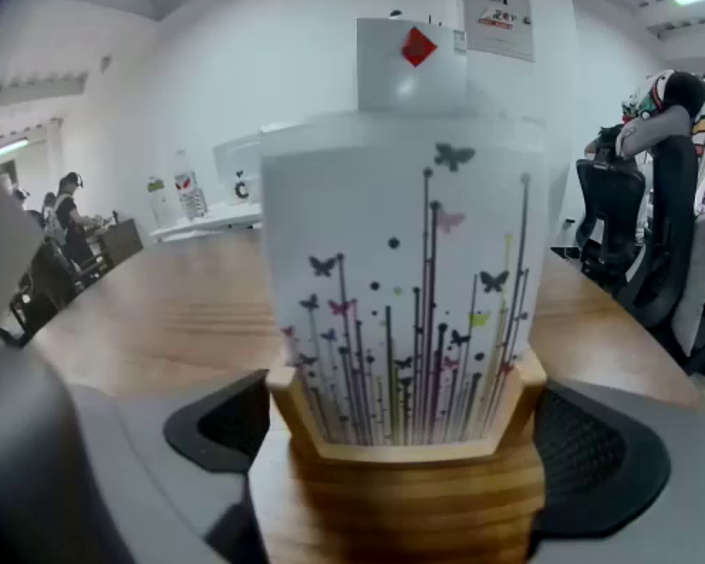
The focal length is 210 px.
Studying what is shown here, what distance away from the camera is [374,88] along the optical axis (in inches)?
28.68

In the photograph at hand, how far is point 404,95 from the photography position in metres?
0.738

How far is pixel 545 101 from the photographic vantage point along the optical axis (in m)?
0.793

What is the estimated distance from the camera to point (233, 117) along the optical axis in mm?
1372

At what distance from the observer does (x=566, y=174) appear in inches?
38.89

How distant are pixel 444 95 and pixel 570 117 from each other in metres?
1.136

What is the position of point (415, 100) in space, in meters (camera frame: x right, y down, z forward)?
(0.243, -0.805, 0.745)

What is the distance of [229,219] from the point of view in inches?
21.94

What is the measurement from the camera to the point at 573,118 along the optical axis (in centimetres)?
77.8

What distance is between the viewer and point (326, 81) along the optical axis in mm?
1152

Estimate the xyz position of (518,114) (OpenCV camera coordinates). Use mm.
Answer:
(1008, -1100, 899)

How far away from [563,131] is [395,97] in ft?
4.242

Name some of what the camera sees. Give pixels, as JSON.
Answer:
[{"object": "stand", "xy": [401, 330]}]
